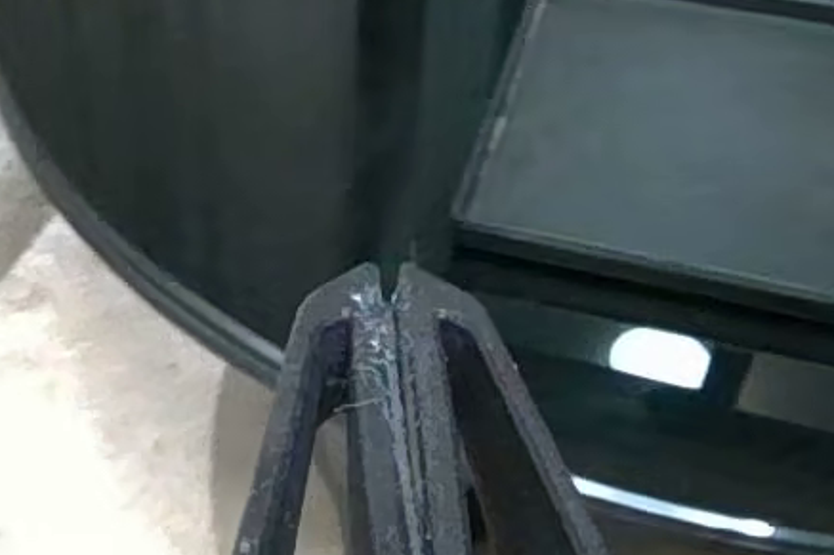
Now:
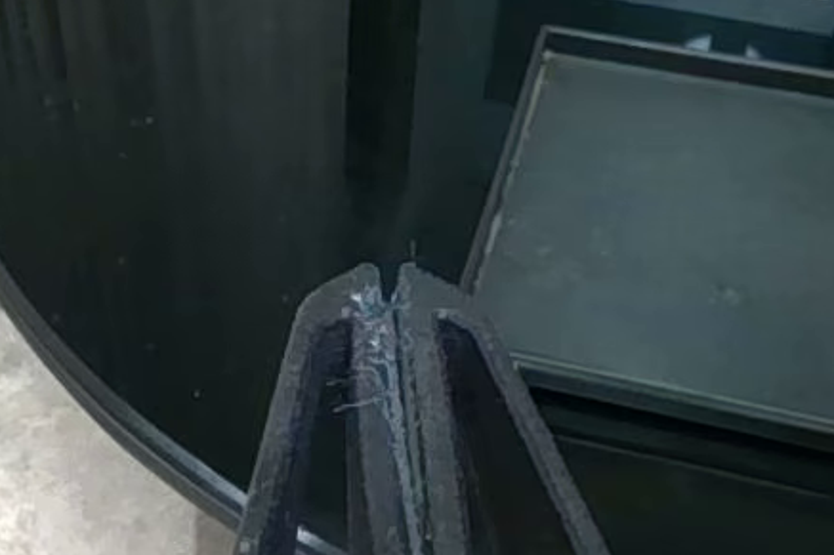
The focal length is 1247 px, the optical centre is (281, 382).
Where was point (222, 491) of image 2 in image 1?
[252, 340]
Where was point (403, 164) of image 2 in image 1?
[415, 76]
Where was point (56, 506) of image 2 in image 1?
[79, 430]
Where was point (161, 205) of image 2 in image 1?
[193, 108]
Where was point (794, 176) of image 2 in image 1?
[774, 88]
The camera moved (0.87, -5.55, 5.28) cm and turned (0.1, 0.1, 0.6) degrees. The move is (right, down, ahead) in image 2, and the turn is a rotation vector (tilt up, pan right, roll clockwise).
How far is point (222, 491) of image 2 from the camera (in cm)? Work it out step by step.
Same point in image 1: (252, 340)
Lens distortion: small
Corrected for the turn = (252, 340) rotated by (-0.1, -0.1, -0.6) degrees = (249, 342)
Shift in y = 342 - 491 = -149 px
Pixels from centre = 342 - 382 = -40 px
Depth = (focal length * move down - pixels from centre * move ahead) / shift = (1247 * (-5.55) - (-40) * 5.28) / (-149) = (-6920.85 - (-211.2)) / (-149) = -6709.65 / (-149) = 45.0 cm
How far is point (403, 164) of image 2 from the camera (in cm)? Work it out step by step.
Same point in image 1: (415, 76)
Lens distortion: small
Corrected for the turn = (415, 76) rotated by (-0.1, -0.1, -0.6) degrees = (410, 77)
Shift in y = 77 - 164 = -87 px
Pixels from centre = 77 - 382 = -305 px
Depth = (focal length * move down - pixels from centre * move ahead) / shift = (1247 * (-5.55) - (-305) * 5.28) / (-87) = (-6920.85 - (-1610.4)) / (-87) = -5310.45 / (-87) = 61.0 cm
